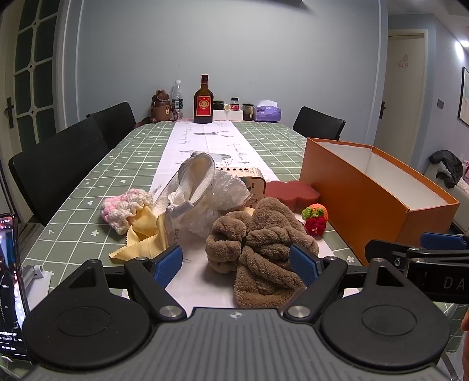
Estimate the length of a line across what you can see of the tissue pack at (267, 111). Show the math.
Real size: about 16.0 cm
Endpoints: (253, 110), (281, 112)
Size in pixels = sqrt((281 - 253)^2 + (112 - 110)^2) = 28 px
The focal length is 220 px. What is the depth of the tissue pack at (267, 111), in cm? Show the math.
Distance from the camera = focal length * real size / size in pixels = 220 * 16.0 / 28 = 125.7 cm
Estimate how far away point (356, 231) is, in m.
0.303
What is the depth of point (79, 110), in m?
1.009
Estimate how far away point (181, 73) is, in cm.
105.6
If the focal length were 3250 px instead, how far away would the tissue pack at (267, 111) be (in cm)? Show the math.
Distance from the camera = focal length * real size / size in pixels = 3250 * 16.0 / 28 = 1857.1 cm
